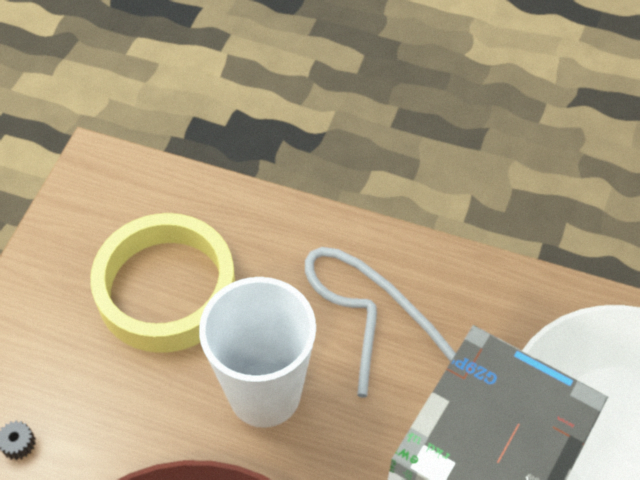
The physical width of the cup at [259, 346] comes out to 62 mm.
